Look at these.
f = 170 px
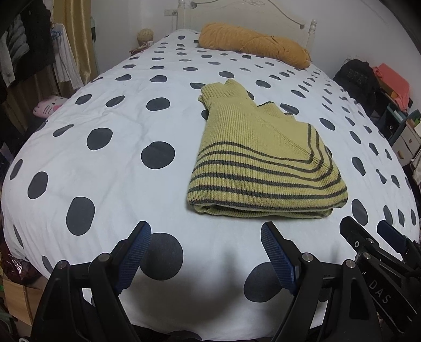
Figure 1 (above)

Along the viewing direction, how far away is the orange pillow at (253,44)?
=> About 89.2 centimetres.
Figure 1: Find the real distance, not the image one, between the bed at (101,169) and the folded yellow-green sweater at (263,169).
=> About 26.4 centimetres.
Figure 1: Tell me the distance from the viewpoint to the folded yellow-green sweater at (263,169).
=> About 20.7 centimetres.
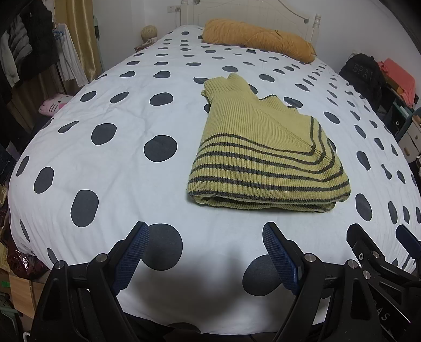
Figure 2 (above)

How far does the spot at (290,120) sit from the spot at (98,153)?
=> About 38.1 centimetres.
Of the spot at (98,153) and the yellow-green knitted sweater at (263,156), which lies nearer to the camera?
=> The yellow-green knitted sweater at (263,156).
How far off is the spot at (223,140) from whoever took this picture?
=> About 22.2 centimetres.
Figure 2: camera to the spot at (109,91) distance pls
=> About 42.0 centimetres.
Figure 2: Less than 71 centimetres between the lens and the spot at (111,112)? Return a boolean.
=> True
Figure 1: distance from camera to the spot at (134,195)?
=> About 23.2 centimetres.
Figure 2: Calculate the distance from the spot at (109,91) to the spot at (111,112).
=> About 14.6 centimetres.
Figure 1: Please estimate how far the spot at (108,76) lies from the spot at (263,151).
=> About 65.7 centimetres.
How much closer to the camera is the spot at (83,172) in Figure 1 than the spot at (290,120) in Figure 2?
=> 4.8 centimetres.
